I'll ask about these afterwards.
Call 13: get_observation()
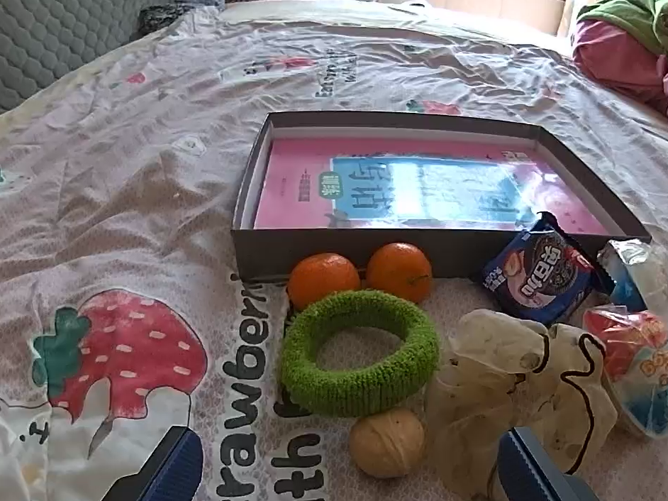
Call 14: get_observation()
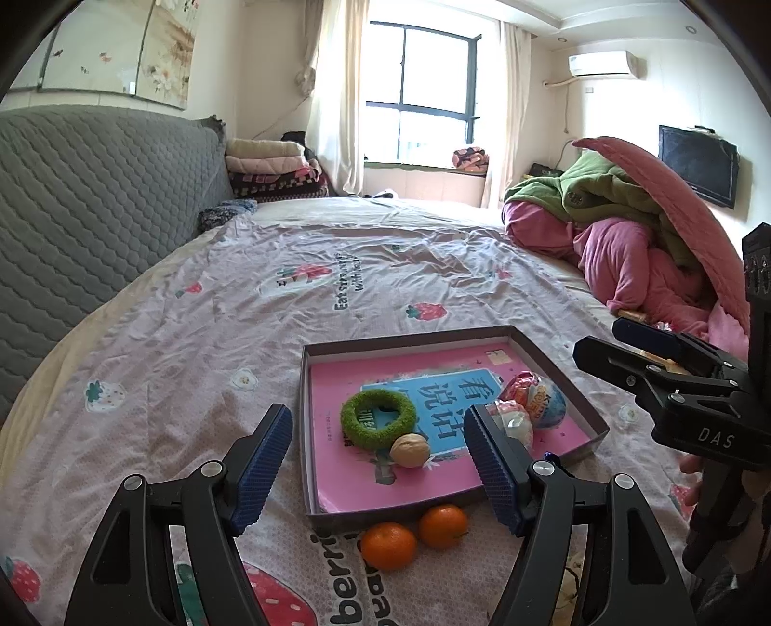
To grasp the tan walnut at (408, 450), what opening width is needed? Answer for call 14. Close to 1.3 inches.
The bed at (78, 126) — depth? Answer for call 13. The depth is 17.2 inches.
